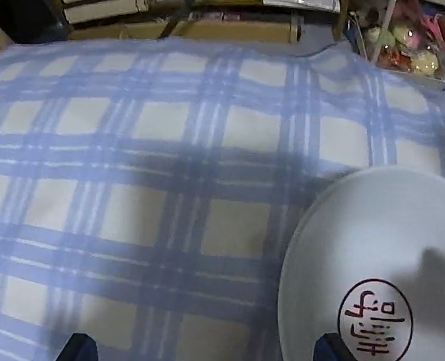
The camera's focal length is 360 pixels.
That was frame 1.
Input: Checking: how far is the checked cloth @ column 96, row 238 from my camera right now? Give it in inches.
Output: 6.5
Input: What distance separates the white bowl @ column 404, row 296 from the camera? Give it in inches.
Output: 5.7
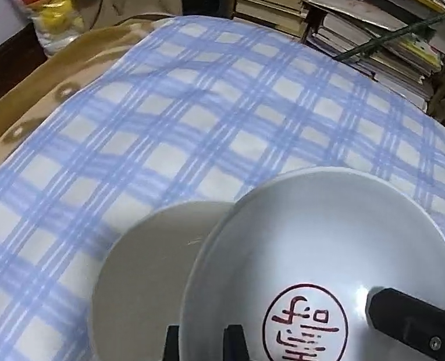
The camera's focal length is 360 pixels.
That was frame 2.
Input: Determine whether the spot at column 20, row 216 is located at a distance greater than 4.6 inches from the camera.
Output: Yes.
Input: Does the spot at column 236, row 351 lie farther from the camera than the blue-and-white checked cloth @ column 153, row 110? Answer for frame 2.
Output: No.
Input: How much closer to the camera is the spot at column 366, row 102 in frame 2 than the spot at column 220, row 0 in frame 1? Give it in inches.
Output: 14.4
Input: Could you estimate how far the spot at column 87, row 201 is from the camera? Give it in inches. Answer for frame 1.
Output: 6.9
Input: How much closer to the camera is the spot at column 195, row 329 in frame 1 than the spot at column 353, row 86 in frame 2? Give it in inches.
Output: 10.5
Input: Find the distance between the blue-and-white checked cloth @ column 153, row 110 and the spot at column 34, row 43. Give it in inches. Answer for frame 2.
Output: 38.4
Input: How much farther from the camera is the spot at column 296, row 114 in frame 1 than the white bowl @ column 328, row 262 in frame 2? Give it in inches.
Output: 1.9
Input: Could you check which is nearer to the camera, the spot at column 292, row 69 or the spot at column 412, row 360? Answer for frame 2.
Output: spot at column 412, row 360
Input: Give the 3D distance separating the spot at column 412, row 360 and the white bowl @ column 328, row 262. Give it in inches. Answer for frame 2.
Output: 2.3
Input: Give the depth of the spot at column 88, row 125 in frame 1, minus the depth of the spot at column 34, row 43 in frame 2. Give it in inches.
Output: -32.5
